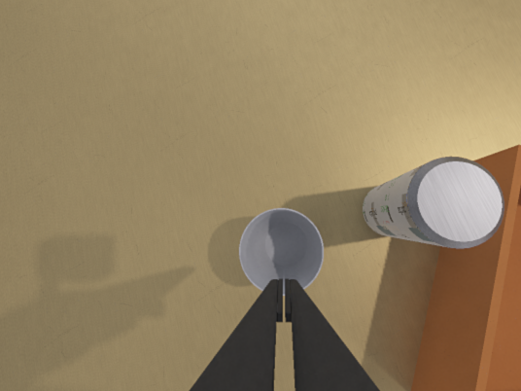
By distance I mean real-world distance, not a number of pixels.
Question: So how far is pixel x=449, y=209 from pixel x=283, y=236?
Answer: Approximately 0.169 m

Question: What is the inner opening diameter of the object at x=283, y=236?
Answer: Approximately 0.066 m

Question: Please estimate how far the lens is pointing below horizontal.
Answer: Approximately 80 deg

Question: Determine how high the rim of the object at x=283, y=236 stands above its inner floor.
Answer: Approximately 0.066 m

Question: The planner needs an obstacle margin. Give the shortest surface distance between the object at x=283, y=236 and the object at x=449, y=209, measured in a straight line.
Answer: Approximately 0.050 m

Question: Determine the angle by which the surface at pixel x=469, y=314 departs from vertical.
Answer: Approximately 0 deg

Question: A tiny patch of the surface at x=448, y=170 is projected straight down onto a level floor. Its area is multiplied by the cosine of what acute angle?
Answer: Approximately 0 deg

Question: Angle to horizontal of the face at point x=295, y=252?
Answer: Approximately 0 deg

